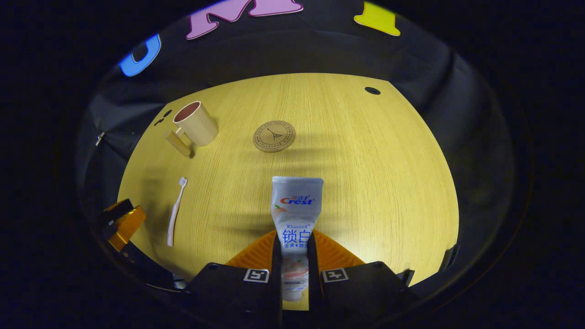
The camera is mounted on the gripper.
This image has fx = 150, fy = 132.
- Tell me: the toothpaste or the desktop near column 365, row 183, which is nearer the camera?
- Pretty sure it's the toothpaste.
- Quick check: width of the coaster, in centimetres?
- 9.0 centimeters
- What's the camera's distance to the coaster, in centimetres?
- 30.0 centimeters.
